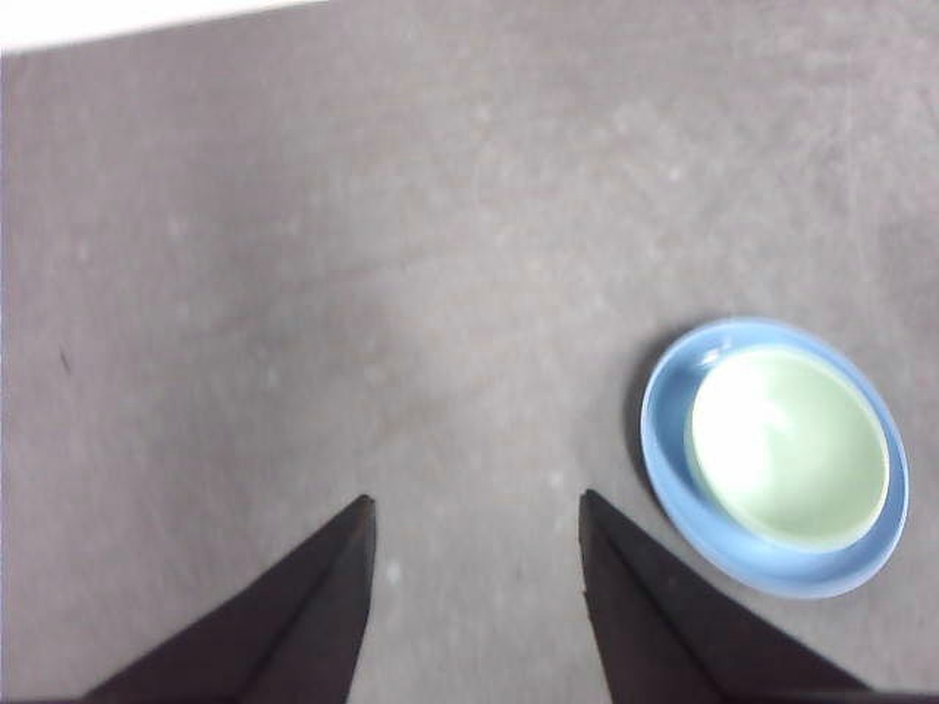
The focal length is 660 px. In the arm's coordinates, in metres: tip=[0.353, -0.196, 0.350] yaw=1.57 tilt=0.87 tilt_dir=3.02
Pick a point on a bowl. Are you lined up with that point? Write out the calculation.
Bowl: at (788, 448)
Going straight down, the gripper lands at: (410, 657)
Error right in the picture ≈ 0.276 m
Error up in the picture ≈ 0.146 m
Picture right, in the arm's axes = (cos(yaw), sin(yaw)) = (cos(1.57), sin(1.57)) = (0.001, 1.000)
Picture up, in the arm's axes = (-sin(yaw), cos(yaw)) = (-1.000, 0.001)
Move = error right × picture right + error up × picture up = 0.276 × (0.001, 1.000) + 0.146 × (-1.000, 0.001) = (-0.146, 0.276) m
New position = tip + move = (0.353, -0.196) + (-0.146, 0.276) = (0.207, 0.080) m
Distance to move = √((-0.146)² + 0.276²) = 0.312 m
Lined up (within 0.02 m)? 0.312 ≥ 0.02, so no
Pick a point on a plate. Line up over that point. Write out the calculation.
Plate: at (668, 442)
Going straight down, the gripper lands at: (410, 657)
Error right in the picture ≈ 0.181 m
Error up in the picture ≈ 0.145 m
Picture right, in the arm's axes = (cos(yaw), sin(yaw)) = (cos(1.57), sin(1.57)) = (0.001, 1.000)
Picture up, in the arm's axes = (-sin(yaw), cos(yaw)) = (-1.000, 0.001)
Move = error right × picture right + error up × picture up = 0.181 × (0.001, 1.000) + 0.145 × (-1.000, 0.001) = (-0.145, 0.181) m
New position = tip + move = (0.353, -0.196) + (-0.145, 0.181) = (0.208, -0.015) m
Distance to move = √((-0.145)² + 0.181²) = 0.232 m
Lined up before moving (within 0.02 m)? 0.232 ≥ 0.02, so no
